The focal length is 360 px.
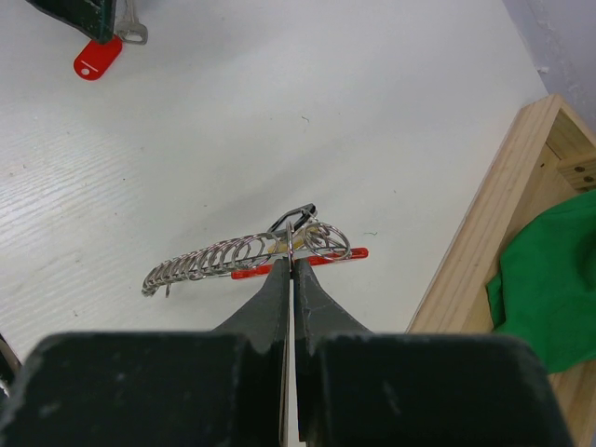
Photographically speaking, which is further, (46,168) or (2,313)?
(46,168)

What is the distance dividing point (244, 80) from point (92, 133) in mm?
143

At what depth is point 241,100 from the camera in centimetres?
34.4

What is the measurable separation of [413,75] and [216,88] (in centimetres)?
24.0

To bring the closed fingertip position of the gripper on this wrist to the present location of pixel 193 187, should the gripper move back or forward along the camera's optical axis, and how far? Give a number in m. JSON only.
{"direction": "forward", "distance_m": 0.167}

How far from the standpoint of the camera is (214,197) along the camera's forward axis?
12.70 inches

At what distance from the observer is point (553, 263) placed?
428 mm

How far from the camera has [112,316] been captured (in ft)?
0.92

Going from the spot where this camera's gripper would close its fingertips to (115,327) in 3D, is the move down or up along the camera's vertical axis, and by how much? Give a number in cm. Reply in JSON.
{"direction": "down", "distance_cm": 6.3}

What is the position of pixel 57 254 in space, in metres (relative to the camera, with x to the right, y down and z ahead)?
(-0.181, 0.022, 0.271)

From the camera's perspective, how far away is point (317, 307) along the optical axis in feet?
0.31

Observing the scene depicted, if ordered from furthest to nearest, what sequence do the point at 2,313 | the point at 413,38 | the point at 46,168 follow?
the point at 413,38
the point at 46,168
the point at 2,313

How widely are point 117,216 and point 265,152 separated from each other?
14.2 cm

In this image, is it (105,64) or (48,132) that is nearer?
(48,132)

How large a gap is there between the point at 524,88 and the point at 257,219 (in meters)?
0.44

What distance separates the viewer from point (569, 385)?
0.43 metres

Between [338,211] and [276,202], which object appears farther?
[338,211]

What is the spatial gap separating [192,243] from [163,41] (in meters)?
0.18

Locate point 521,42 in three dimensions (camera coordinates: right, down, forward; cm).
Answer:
(32.4, -26.5, 52.2)

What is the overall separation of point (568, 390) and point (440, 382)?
0.54 metres

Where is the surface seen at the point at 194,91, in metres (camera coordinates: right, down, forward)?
(-0.094, -0.121, 0.328)

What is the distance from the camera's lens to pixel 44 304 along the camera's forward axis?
26.4 centimetres

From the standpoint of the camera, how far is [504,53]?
50.4 centimetres

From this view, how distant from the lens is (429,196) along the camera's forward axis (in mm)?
419

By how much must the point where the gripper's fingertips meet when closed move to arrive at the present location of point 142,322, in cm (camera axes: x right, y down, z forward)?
(-12.2, 6.1, 13.8)

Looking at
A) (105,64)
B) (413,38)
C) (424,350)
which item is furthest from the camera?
(413,38)

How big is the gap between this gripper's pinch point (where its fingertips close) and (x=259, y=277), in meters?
0.18
